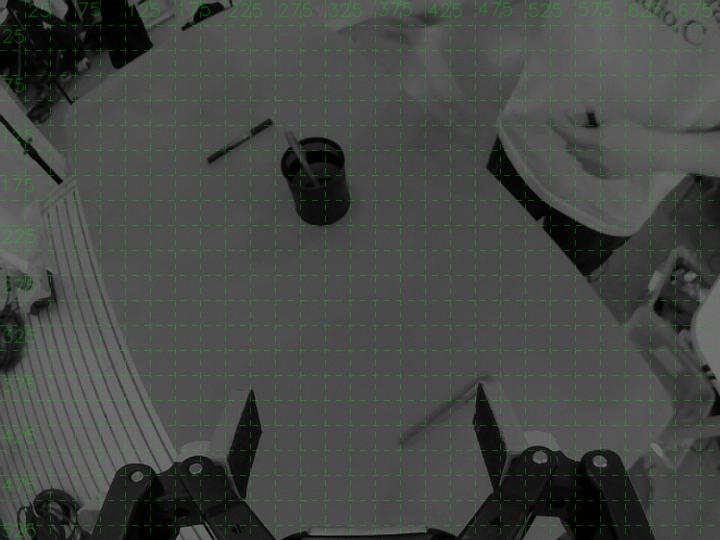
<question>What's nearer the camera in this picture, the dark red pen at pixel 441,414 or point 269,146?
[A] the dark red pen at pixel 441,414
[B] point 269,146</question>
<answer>[A] the dark red pen at pixel 441,414</answer>
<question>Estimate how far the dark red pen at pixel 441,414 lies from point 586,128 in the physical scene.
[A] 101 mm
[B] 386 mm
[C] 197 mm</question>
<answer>[B] 386 mm</answer>
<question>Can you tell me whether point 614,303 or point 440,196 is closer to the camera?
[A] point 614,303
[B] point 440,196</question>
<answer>[B] point 440,196</answer>
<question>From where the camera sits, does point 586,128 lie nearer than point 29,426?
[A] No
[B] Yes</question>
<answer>[B] Yes</answer>
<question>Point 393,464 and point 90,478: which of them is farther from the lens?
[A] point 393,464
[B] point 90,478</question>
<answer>[B] point 90,478</answer>
